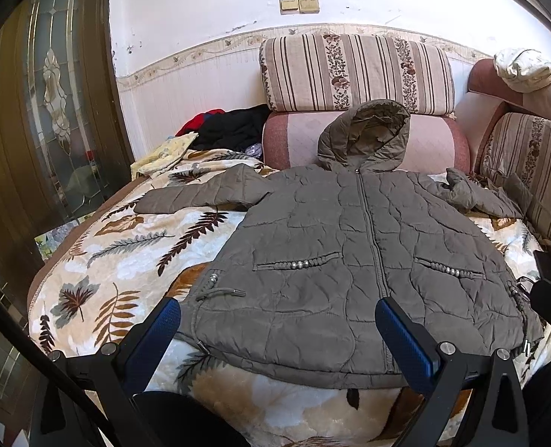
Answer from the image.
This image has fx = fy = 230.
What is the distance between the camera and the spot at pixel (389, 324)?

88 mm

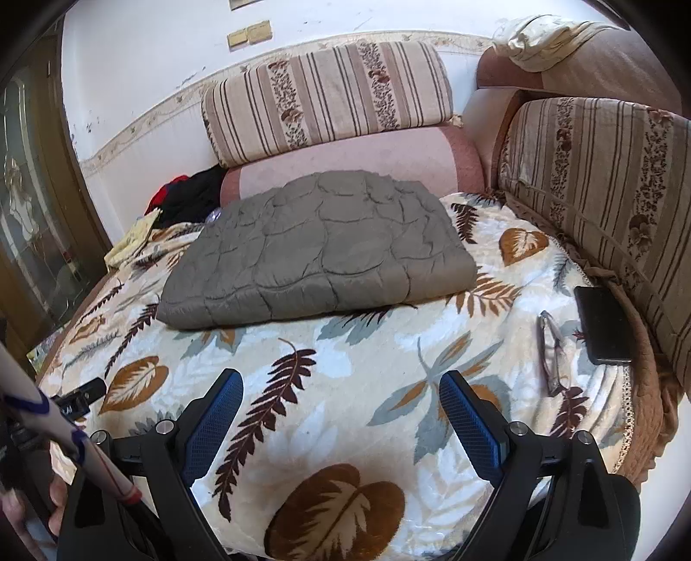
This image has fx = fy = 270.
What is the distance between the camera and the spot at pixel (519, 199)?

543 mm

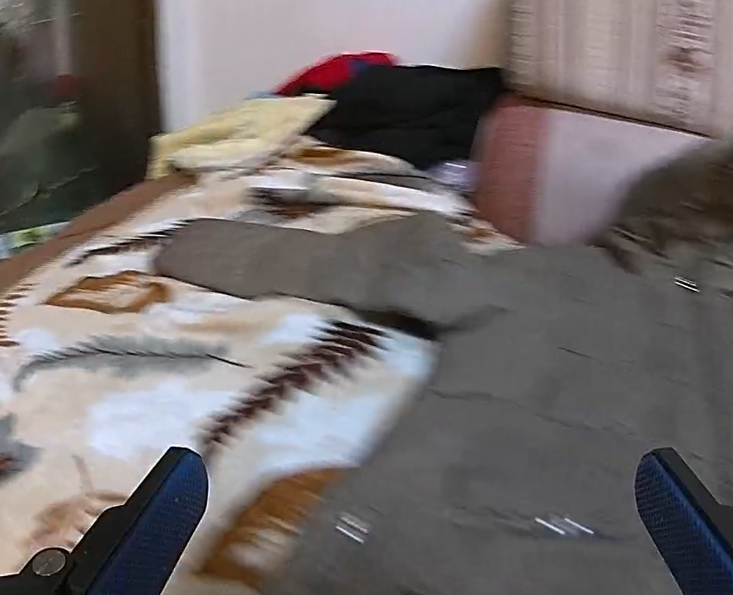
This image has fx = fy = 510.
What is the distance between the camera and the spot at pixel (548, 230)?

710 mm

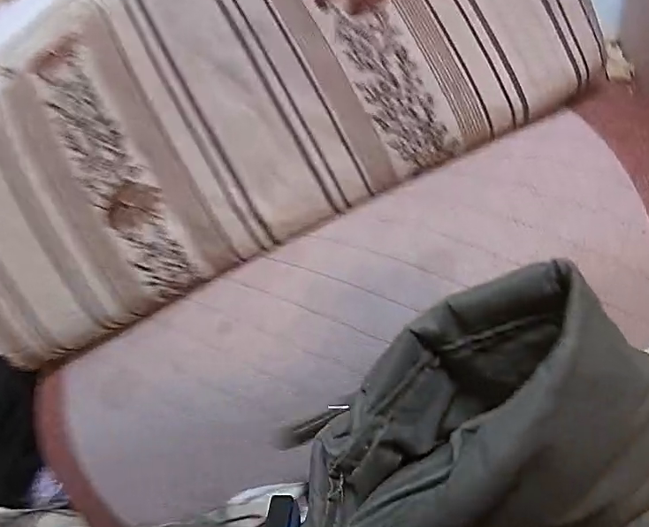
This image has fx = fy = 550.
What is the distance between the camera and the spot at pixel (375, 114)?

491 mm

